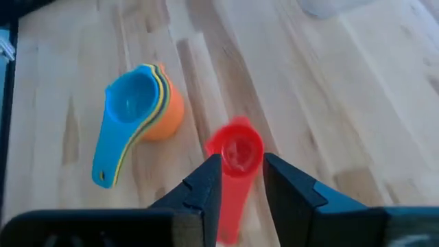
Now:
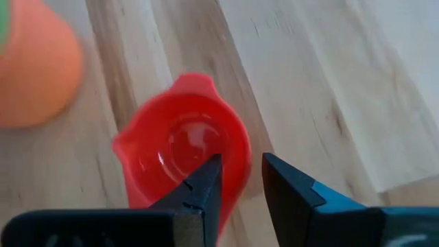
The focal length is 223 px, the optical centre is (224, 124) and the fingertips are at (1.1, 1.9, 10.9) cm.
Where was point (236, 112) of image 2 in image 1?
[259, 133]
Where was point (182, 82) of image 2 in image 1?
[234, 120]
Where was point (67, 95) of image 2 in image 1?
[177, 126]
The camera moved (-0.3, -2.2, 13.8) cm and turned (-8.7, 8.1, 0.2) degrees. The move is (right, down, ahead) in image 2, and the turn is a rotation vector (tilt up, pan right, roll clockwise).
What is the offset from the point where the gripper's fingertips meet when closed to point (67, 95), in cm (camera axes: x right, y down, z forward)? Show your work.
In image 1: (177, 126)
Lens distortion: small
Without the rotation = (177, 126) rotated by (8.7, -8.1, -0.2) degrees = (142, 91)
Shift in x = 142 - 67 = 75 px
Pixels from centre = 142 - 224 = -82 px
Depth = (focal length × move right - pixels from centre × move ahead) / shift = (223 × (-0.3) - (-82) × 13.8) / 75 = (-66.9 - (-1131.6)) / 75 = 1064.7 / 75 = 14.2 cm
Right of the camera ≈ -10.2 cm
Down from the camera ≈ -1.9 cm
From the fingertips = (right, down, depth) - fingertips = (-10.2, -1.9, 14.2) - (1.1, 1.9, 10.9) = (-11.3, -3.8, 3.3) cm
Would the fingertips close on that exact spot? no
